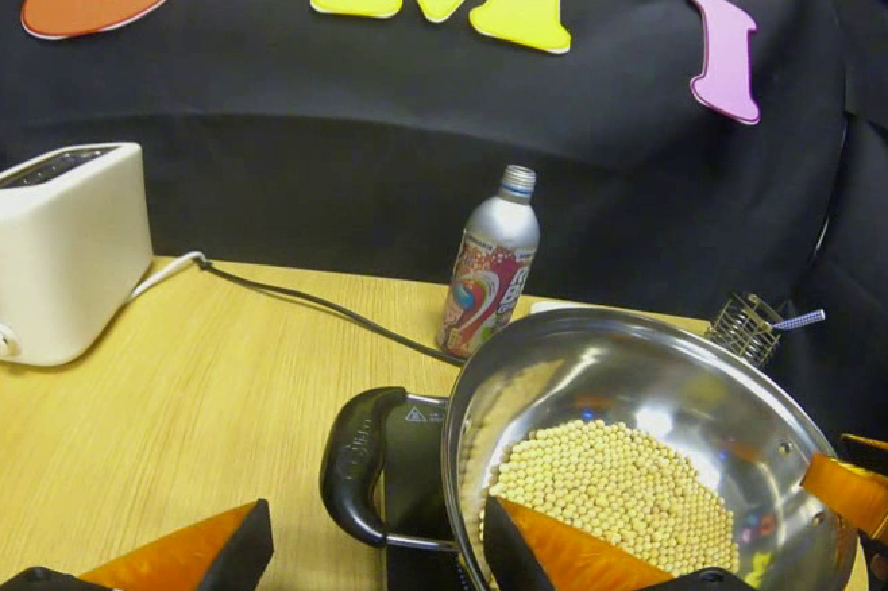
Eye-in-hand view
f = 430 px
After rotating the frame by 180°, which direction from the white toaster, left or right, would you look to find the drink bottle at 493,270?
(A) right (B) left
(B) left
Suppose the picture is mirrored left-to-right. Is the drink bottle at 493,270 then to the right or left of the white toaster?
(A) right (B) left
(B) left
